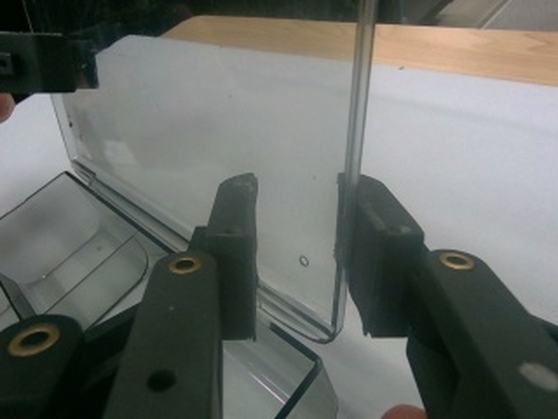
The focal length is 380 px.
Operator: In terms of depth, which comes first from the camera: the point at (541, 39) or the point at (398, 395)?
Robot: The nearer one is the point at (398, 395).
Operator: Which is farther away in this picture, the point at (23, 74) or the point at (407, 32)?
Robot: The point at (407, 32) is more distant.
Operator: Need the farther of the point at (546, 88) and the point at (27, 102) from the camera.
Robot: Probably the point at (27, 102).
Operator: Please verify whether the lens is less than 100 mm from the point at (469, 81). Write 1 for yes and 0 for no.
Robot: 0
